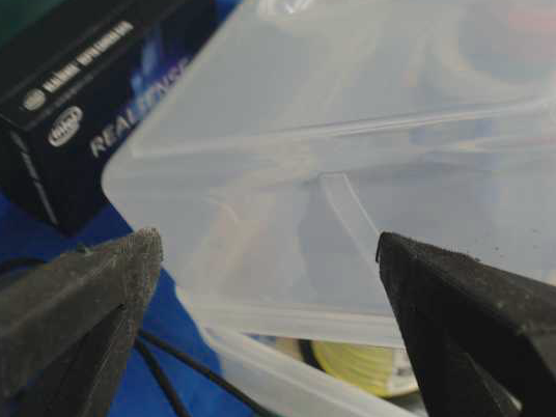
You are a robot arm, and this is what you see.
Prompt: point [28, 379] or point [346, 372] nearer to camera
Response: Point [28, 379]

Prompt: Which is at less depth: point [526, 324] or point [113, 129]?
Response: Point [526, 324]

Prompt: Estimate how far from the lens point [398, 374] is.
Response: 27.3 centimetres

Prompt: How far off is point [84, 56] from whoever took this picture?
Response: 31.4 centimetres

